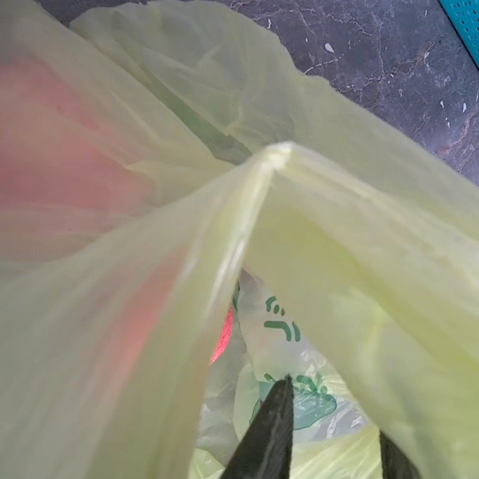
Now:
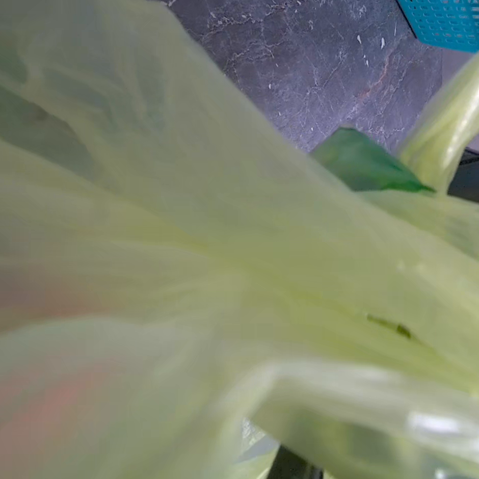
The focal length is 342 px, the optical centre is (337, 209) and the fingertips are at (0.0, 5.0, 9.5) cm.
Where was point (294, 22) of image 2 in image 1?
[387, 91]
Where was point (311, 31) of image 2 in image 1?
[400, 98]
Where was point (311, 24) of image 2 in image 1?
[401, 92]
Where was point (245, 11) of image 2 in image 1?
[349, 83]
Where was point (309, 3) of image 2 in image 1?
[400, 75]
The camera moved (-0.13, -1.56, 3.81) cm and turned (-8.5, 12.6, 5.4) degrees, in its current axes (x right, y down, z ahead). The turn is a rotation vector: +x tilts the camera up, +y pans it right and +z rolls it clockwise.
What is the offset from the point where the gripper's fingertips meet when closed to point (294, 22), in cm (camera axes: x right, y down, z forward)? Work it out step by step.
In image 1: (387, 91)
Lens distortion: small
Without the rotation = (387, 91) rotated by (8.5, -12.6, -5.4) degrees = (298, 30)
Parallax in y = 30 - 22 = 8 px, too small to triangulate
Depth by eye ≈ 25.5 cm
Right of the camera ≈ -3.2 cm
Down from the camera ≈ -13.0 cm
From the fingertips = (right, down, depth) - fingertips = (-3.2, -13.0, 25.5) - (0.0, 5.0, 9.5) = (-3.2, -18.0, 16.0) cm
Between the fingers? no
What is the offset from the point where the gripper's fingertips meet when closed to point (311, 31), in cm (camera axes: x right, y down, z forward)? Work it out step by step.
In image 1: (400, 98)
Lens distortion: small
Without the rotation = (400, 98) rotated by (8.5, -12.6, -5.4) degrees = (312, 38)
Parallax in y = 38 - 31 = 7 px, too small to triangulate
Depth by eye ≈ 27.2 cm
Right of the camera ≈ -2.1 cm
Down from the camera ≈ -13.2 cm
From the fingertips = (right, down, depth) - fingertips = (-2.1, -13.2, 27.2) - (0.0, 5.0, 9.5) = (-2.1, -18.2, 17.7) cm
Between the fingers? no
